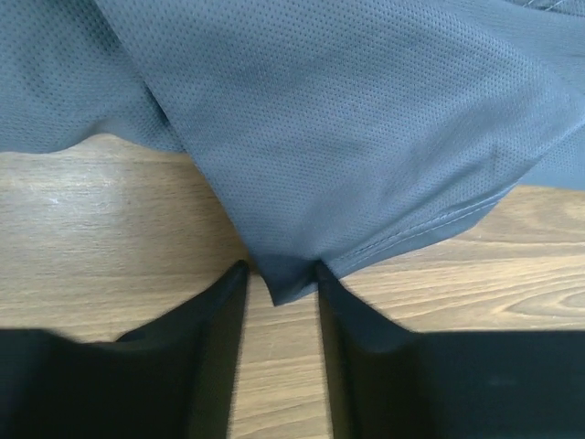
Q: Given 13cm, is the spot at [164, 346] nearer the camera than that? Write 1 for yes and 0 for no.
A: 1
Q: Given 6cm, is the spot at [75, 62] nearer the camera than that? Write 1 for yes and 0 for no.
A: 0
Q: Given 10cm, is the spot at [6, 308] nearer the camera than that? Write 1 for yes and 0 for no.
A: 0
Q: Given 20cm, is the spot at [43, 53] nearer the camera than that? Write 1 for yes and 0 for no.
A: 1
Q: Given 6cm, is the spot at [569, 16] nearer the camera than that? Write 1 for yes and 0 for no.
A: 0
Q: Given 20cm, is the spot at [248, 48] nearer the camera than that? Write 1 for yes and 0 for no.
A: 1
